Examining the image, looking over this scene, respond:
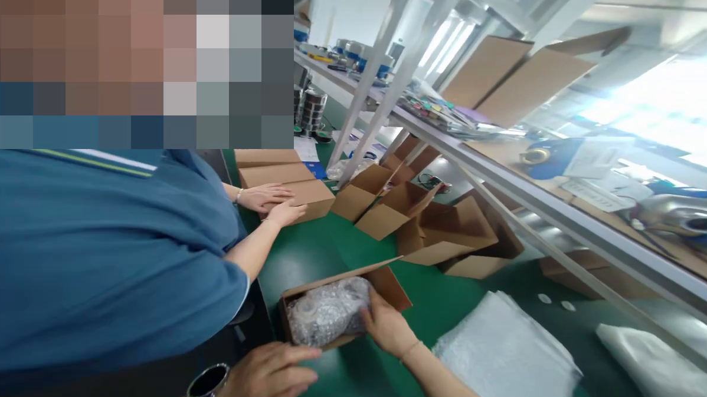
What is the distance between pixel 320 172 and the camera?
0.888m

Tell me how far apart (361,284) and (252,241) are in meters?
0.283

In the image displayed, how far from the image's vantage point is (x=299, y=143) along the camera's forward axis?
1.065 metres

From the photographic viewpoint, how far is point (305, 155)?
0.978 m

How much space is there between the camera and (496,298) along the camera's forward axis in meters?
0.647

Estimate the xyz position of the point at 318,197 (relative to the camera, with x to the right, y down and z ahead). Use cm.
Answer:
(-11.0, -0.6, 57.5)

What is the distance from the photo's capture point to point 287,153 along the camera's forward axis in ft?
2.186

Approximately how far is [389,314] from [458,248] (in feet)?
1.131

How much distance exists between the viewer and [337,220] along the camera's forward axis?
70.0 centimetres

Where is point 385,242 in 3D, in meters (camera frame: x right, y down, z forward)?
(0.116, 0.218, 0.700)

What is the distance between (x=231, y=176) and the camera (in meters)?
0.699

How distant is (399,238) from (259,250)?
19.67 inches

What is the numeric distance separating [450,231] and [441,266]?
17.5 centimetres

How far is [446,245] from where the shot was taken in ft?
1.859

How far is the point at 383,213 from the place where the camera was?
1.890 ft

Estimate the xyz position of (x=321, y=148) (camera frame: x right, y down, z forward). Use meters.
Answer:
(-0.193, -0.397, 1.085)
